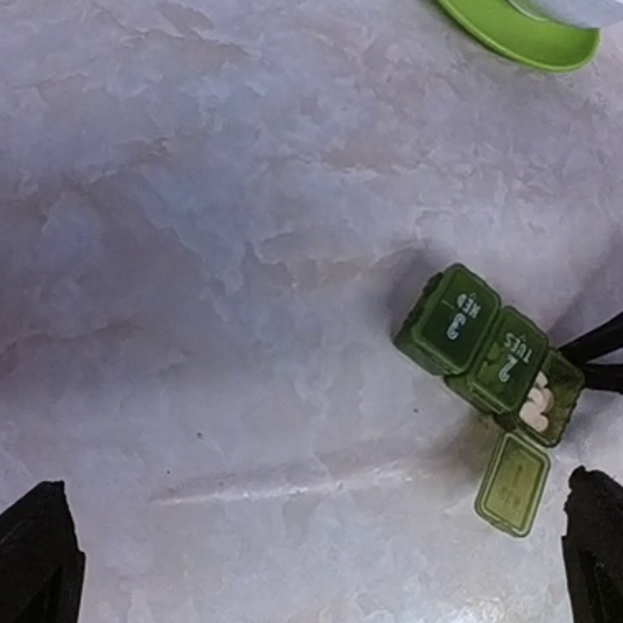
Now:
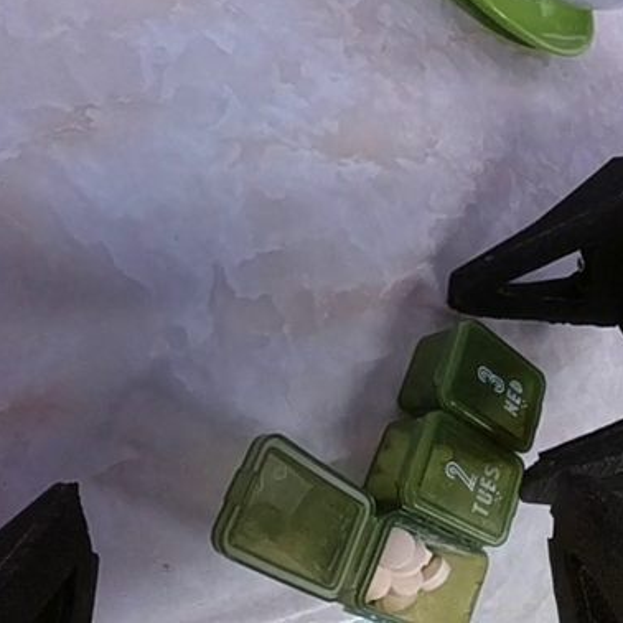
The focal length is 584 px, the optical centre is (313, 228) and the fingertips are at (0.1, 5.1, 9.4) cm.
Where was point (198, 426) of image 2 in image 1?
[229, 344]
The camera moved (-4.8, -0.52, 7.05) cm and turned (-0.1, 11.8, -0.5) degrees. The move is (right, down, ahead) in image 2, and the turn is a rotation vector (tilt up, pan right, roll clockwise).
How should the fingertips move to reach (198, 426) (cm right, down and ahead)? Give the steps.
Match in image 1: (229, 344)
Lens distortion: significant, but it mostly cancels in the depth
With the camera's turn undone = (229, 344) rotated by (0.1, -11.8, 0.5) degrees = (100, 348)
Disparity in x = 100 − 198 = -98 px
Pixels from centre = 100 − 313 = -213 px
Depth = (focal length × move right − pixels from centre × move ahead) / disparity = (584 × (-4.8) − (-213) × 7.05) / (-98) = (-2803.2 − (-1501.65)) / (-98) = -1301.55 / (-98) = 13.3 cm
Right of the camera ≈ -2.8 cm
Down from the camera ≈ 4.8 cm
From the fingertips = (right, down, depth) − fingertips = (-2.8, 4.8, 13.3) − (0.1, 5.1, 9.4) = (-2.9, -0.3, 3.9) cm
Between the fingers? no
